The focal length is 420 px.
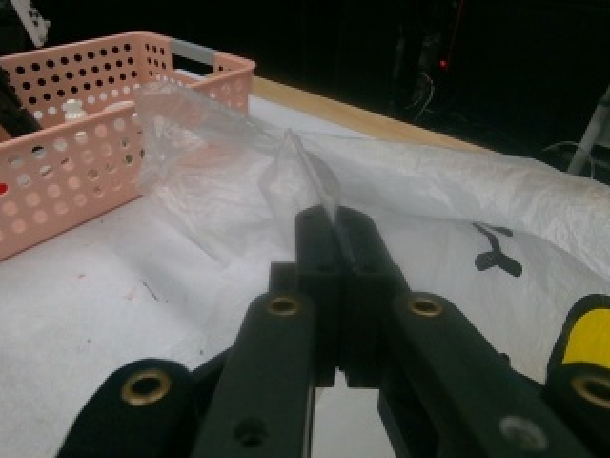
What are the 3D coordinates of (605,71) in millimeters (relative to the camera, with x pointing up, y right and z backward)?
(506, 964, -1343)

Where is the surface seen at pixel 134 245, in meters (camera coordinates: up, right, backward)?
(-0.012, -0.126, -0.303)

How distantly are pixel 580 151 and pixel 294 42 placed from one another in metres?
1.06

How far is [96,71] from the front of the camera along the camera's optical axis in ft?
1.55

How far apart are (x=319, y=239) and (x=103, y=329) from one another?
199 millimetres

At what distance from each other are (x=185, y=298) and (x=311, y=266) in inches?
7.74

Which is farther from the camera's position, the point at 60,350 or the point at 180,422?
the point at 60,350

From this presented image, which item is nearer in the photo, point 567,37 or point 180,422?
point 180,422

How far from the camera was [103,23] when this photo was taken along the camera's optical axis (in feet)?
3.47

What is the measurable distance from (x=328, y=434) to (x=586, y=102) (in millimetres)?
1637

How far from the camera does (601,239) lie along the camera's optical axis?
28.0 centimetres

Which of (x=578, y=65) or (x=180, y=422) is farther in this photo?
(x=578, y=65)

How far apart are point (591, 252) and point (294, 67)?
140.1cm

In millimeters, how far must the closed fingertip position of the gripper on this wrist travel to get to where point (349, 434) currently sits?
118

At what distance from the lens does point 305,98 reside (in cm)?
57.0

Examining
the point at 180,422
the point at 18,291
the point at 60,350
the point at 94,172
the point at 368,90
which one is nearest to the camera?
the point at 180,422

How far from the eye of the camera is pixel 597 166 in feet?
4.77

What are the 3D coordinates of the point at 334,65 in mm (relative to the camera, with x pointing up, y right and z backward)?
(622, 111, -1580)

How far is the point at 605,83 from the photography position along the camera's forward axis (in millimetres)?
1352

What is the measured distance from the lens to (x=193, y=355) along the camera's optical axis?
227mm

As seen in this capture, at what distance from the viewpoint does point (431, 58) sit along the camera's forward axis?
1.85 m

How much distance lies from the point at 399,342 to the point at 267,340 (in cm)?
2.2

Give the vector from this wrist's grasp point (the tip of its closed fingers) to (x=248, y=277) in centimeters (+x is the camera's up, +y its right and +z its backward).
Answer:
(-2.6, -4.4, -16.1)

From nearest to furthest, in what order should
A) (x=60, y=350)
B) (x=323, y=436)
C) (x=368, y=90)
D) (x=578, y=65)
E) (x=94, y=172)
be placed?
(x=323, y=436)
(x=60, y=350)
(x=94, y=172)
(x=578, y=65)
(x=368, y=90)

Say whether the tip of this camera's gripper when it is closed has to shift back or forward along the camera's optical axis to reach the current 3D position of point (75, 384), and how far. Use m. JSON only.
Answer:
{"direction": "forward", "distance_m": 0.100}

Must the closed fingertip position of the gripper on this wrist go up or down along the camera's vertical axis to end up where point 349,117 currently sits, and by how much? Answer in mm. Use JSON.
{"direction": "up", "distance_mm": 147}

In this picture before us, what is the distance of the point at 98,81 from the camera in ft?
1.58
